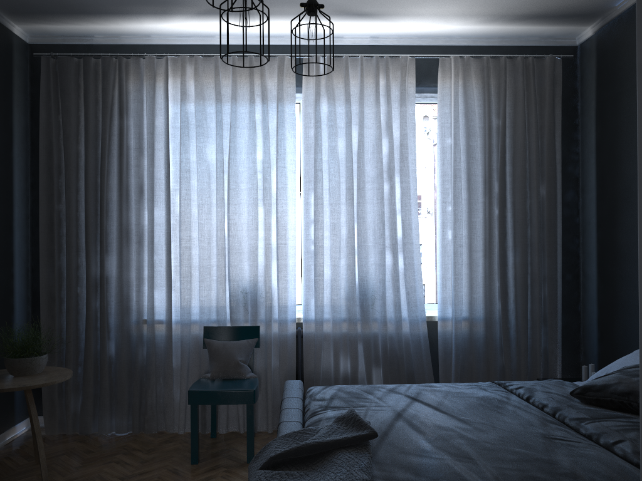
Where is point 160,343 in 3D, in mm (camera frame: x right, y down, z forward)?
(-1186, 698, 4116)

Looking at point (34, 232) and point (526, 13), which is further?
point (34, 232)

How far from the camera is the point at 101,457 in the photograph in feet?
11.9

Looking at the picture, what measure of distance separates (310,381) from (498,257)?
66.1 inches

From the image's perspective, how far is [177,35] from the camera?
4.27 m

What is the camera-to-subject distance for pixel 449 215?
4148 mm

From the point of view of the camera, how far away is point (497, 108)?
417 cm

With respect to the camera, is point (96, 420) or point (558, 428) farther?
point (96, 420)

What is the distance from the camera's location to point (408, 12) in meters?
3.90

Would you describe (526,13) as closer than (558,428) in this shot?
No

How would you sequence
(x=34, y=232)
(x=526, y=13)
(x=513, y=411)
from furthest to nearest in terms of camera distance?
(x=34, y=232) > (x=526, y=13) > (x=513, y=411)

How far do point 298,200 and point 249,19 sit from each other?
2.17 metres

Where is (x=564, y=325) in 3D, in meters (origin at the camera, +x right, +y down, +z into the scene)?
(1.93, 0.61, 4.40)

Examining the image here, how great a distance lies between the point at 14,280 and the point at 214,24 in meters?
2.37

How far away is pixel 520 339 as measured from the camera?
13.6 feet

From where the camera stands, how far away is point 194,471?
3363 millimetres

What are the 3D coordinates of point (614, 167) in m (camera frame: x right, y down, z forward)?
(2.07, -0.58, 3.93)

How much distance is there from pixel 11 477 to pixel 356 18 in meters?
3.73

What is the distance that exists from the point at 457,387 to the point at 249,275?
1765 mm

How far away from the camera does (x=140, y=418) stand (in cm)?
411

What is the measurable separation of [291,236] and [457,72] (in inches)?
68.1

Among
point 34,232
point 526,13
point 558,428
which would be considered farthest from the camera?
point 34,232

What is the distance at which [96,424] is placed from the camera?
4102 mm
